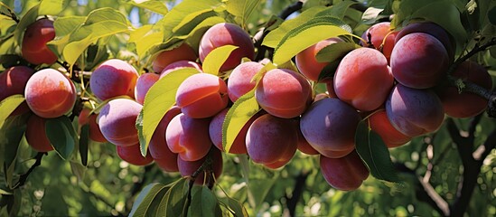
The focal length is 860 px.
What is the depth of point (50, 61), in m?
0.938
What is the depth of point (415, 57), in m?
0.667
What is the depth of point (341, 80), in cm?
69.4
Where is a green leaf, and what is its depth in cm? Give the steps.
Position in the image: (159, 104)
Edge pixels: (141, 153), (180, 69)
Size in the image = √((180 − 141)² + (153 − 69)²) = 93 px
Physical size ≈ 8.3 cm
Distance = focal length × physical size / size in the image = 860 × 8.3 / 93 = 76.8 cm
